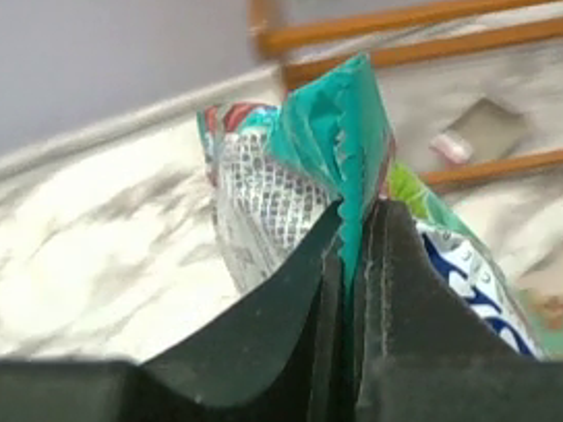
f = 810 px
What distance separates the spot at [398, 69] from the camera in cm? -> 78.0
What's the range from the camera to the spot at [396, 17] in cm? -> 57.7
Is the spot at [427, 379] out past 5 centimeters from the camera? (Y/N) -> N
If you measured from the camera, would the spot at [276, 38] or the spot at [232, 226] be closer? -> spot at [232, 226]
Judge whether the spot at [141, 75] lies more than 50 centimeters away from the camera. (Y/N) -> Y
